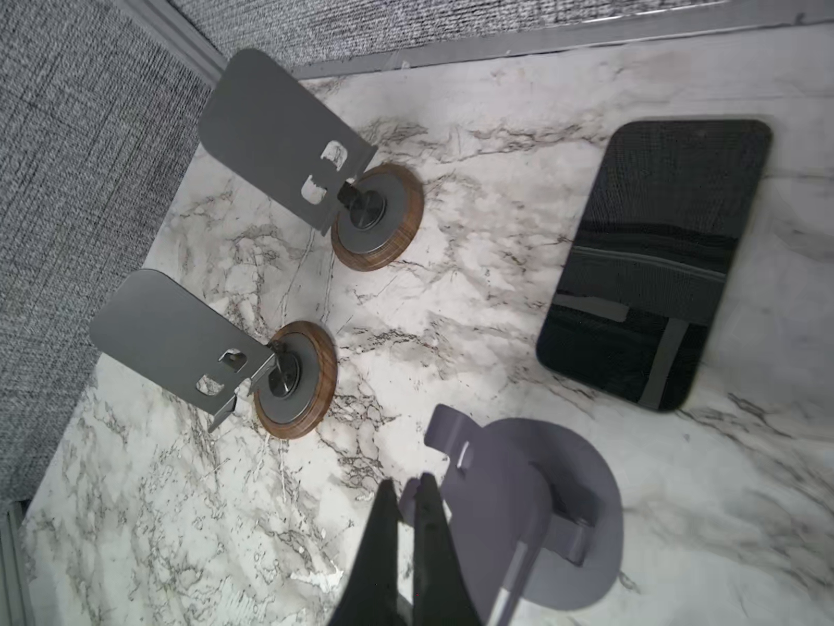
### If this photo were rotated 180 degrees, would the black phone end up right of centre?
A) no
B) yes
A)

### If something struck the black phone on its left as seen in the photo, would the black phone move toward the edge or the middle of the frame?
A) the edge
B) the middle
A)

